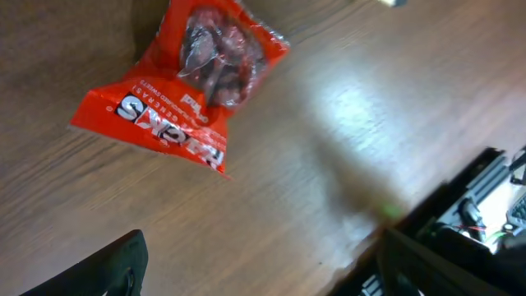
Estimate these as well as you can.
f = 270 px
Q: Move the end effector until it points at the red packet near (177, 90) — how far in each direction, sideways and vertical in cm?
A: Left 6.3 cm, up 2.4 cm.
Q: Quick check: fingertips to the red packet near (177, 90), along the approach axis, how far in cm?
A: 12.4 cm.
